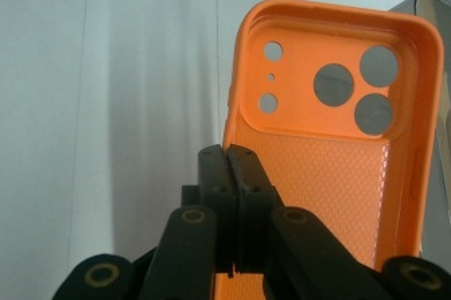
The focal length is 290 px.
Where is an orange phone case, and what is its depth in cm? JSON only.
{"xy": [345, 158], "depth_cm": 9.9}
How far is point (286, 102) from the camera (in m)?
0.097
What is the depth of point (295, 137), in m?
0.098
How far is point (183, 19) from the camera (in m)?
0.208
